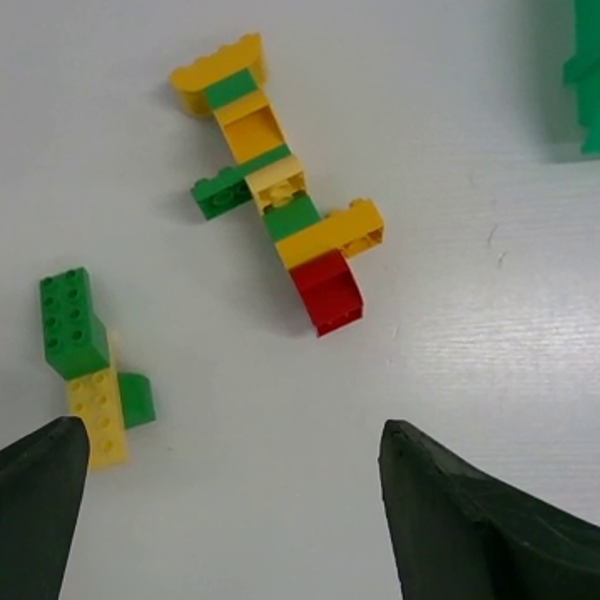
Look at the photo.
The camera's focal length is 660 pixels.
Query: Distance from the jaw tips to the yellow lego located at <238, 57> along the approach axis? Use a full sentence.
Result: Along the tool axis, the yellow lego located at <238, 57> sits beyond the tool tip by 0.315 m.
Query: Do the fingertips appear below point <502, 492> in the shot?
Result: No.
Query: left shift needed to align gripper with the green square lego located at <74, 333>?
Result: Yes
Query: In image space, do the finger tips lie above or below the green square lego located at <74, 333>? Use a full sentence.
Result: In the photo, the finger tips are below the green square lego located at <74, 333>.
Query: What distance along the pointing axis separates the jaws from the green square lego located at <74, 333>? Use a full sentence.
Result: Along the gripper's pointing direction, the green square lego located at <74, 333> lies ahead of the fingertips by 0.183 m.
